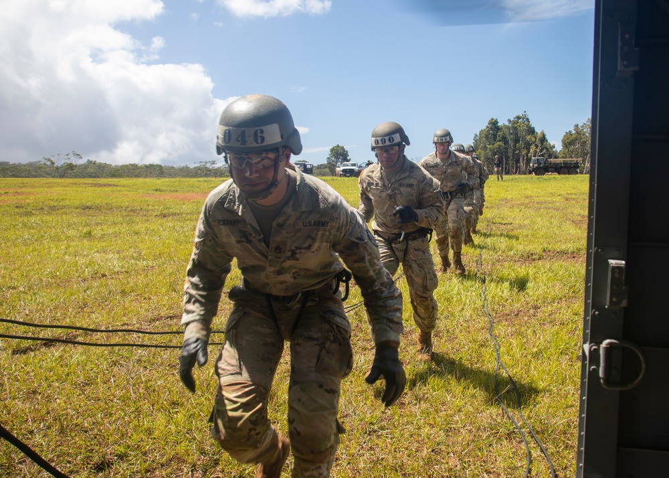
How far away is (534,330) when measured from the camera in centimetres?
569

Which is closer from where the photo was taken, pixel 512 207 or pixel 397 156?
pixel 397 156

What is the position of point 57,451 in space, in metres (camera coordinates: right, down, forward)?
(-1.82, 1.39, 3.36)

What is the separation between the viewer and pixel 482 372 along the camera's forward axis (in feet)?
15.3

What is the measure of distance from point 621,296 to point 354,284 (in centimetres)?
582

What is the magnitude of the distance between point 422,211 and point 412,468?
253 centimetres

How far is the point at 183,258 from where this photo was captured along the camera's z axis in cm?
938

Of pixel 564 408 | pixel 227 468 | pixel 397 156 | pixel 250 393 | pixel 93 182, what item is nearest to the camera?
pixel 250 393

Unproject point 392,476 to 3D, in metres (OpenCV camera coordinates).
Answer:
(0.37, 1.51, 3.25)

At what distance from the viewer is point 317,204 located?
2896 mm

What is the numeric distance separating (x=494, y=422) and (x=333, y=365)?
174cm

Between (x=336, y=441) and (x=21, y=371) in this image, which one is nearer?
(x=336, y=441)

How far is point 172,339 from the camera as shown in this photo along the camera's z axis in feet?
17.2

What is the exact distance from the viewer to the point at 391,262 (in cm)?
531

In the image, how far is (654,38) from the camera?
1.89 meters

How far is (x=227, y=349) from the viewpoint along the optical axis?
2.92 meters

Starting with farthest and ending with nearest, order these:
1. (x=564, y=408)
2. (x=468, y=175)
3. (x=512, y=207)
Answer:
1. (x=512, y=207)
2. (x=468, y=175)
3. (x=564, y=408)

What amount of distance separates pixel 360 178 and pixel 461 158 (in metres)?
4.74

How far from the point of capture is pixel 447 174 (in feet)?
30.9

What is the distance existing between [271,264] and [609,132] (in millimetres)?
1810

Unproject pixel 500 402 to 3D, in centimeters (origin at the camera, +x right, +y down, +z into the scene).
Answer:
(133, 131, 410)

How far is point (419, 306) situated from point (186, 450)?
2.54 meters

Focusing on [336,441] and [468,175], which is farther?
[468,175]
